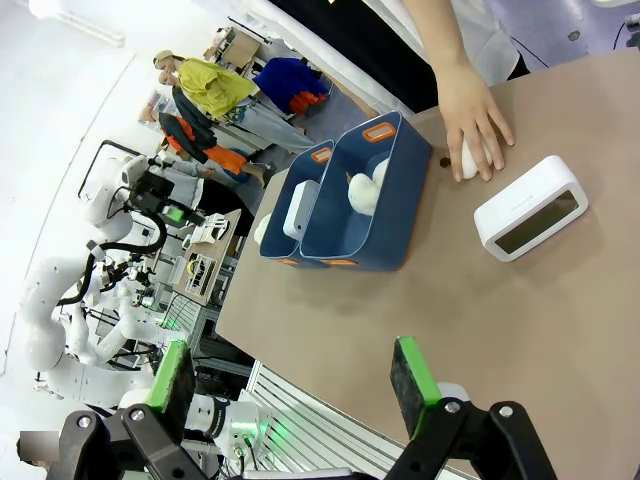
(1) Estimate the true distance between the surface at x=520, y=200 and the surface at x=138, y=179.
(A) 49.5 centimeters
(B) 74.2 centimeters
Solution: (B) 74.2 centimeters
(2) Can you see whether the surface at x=306, y=128 or the surface at x=347, y=456 is farther from the camera?
(A) the surface at x=306, y=128
(B) the surface at x=347, y=456
Solution: (A) the surface at x=306, y=128
(3) How far is the surface at x=191, y=23 from me, looking through this camera?
(A) 661.9 centimeters
(B) 240.1 centimeters
(C) 144.6 centimeters
(D) 398.7 centimeters
Solution: (D) 398.7 centimeters
(4) the camera and the surface at x=520, y=200 less than 64 centimeters apart?
(A) Yes
(B) No
Solution: (A) Yes
(5) The surface at x=138, y=179 is how far from the camera?
(A) 73.3 centimeters
(B) 33.5 centimeters
(C) 15.3 centimeters
Solution: (A) 73.3 centimeters
